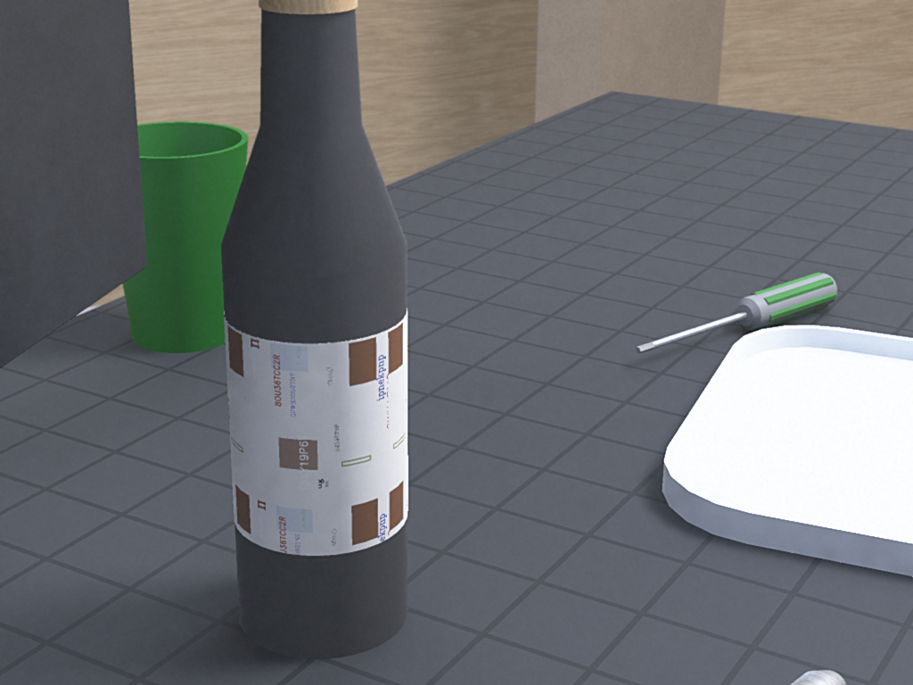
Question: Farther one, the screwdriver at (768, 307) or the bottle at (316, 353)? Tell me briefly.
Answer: The screwdriver is further away.

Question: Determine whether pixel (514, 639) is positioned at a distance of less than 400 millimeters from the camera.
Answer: nope

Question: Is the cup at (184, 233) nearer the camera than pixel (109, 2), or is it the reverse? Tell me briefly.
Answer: Pixel (109, 2), by the look of it.

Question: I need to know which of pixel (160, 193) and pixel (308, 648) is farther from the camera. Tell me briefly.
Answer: That would be pixel (160, 193).

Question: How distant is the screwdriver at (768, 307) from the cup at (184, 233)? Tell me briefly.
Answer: About 304 millimeters.

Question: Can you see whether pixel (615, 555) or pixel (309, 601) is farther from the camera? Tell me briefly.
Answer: Pixel (615, 555) is more distant.

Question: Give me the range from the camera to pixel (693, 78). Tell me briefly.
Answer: Around 2981 millimeters.

